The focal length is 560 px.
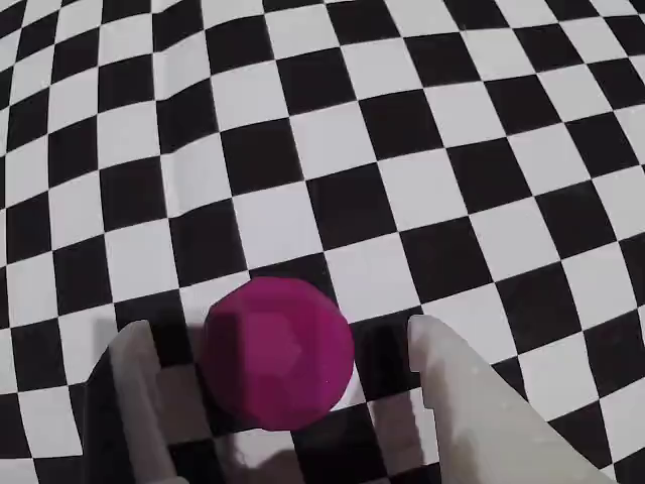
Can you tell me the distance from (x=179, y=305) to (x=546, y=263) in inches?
3.85

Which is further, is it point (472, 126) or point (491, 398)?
point (472, 126)

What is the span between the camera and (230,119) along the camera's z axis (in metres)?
0.152

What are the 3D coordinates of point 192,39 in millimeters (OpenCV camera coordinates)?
(-55, -64, 162)

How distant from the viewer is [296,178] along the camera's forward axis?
0.148m

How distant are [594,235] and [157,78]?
0.464 ft

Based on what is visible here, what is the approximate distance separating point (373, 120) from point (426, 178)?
0.075ft

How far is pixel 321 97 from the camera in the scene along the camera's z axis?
0.156 m

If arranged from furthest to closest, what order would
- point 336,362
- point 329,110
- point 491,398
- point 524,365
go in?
point 329,110 > point 524,365 > point 336,362 > point 491,398

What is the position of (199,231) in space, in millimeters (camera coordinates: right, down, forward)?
(-44, -2, 143)

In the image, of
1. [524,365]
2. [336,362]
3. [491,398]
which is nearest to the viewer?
[491,398]

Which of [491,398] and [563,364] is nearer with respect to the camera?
[491,398]

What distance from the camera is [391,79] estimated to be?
0.159 m

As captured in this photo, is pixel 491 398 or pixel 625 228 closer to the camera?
pixel 491 398

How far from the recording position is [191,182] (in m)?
0.147

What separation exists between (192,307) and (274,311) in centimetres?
4.0

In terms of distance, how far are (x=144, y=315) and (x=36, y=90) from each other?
0.096 meters

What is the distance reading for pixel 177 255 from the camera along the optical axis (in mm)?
141

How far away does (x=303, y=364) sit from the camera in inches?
4.12

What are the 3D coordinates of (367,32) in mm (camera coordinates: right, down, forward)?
(1, -65, 164)

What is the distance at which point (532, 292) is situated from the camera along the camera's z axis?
5.49 inches

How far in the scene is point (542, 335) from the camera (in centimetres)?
13.6

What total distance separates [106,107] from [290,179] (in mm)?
68
